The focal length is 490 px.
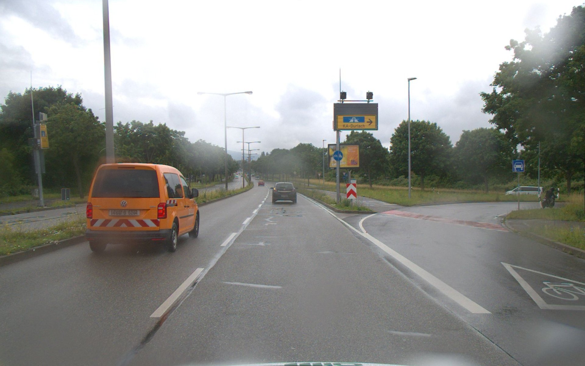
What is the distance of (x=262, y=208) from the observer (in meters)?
26.8

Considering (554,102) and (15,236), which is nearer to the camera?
(15,236)

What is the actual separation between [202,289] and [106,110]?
11.1m

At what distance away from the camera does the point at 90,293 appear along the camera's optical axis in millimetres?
6618

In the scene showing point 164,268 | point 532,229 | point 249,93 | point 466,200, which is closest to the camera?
point 164,268

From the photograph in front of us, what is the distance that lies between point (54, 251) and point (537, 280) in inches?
370

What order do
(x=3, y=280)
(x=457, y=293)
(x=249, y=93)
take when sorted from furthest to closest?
(x=249, y=93) → (x=3, y=280) → (x=457, y=293)

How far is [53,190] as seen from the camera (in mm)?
55000

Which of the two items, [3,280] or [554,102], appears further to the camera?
[554,102]

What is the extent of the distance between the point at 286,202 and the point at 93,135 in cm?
2427

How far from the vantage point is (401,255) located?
1037 centimetres

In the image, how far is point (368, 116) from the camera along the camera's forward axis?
94.7 feet

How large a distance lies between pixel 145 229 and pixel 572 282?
284 inches

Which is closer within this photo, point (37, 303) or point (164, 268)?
point (37, 303)

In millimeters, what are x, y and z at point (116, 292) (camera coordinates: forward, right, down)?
(6771, -2485, 1467)

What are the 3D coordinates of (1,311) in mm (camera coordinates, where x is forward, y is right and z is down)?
(5680, -3408, 1442)

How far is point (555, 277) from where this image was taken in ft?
27.1

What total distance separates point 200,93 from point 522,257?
44.0 meters

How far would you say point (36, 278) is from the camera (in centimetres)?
757

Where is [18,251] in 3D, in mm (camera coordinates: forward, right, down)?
(9221, -5227, 1271)

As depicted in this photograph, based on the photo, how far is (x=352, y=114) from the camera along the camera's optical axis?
28.8m

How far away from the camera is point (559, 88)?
27.0 metres

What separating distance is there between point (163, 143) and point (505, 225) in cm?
5864
